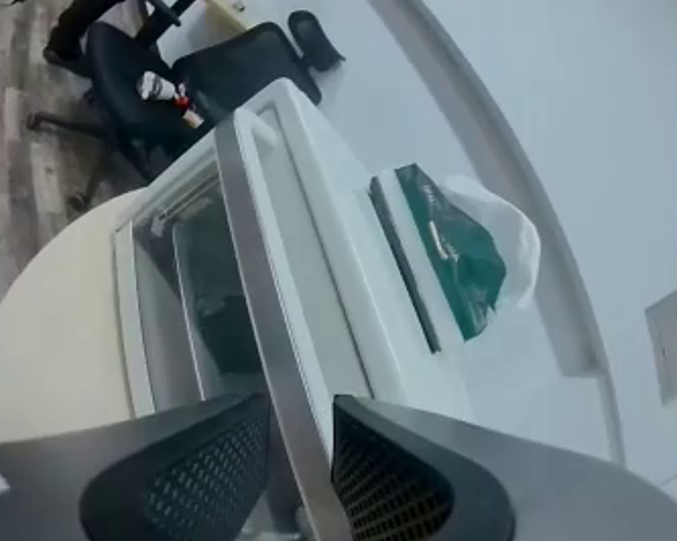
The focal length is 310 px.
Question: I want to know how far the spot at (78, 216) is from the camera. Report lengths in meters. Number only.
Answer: 0.891

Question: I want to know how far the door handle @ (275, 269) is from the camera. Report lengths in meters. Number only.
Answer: 0.137

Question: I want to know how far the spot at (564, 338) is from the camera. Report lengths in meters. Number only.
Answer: 1.077

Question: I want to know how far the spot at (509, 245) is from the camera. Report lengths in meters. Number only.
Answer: 0.257

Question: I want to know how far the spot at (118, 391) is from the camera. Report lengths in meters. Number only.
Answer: 0.248

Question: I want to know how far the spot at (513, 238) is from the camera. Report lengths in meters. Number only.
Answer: 0.258

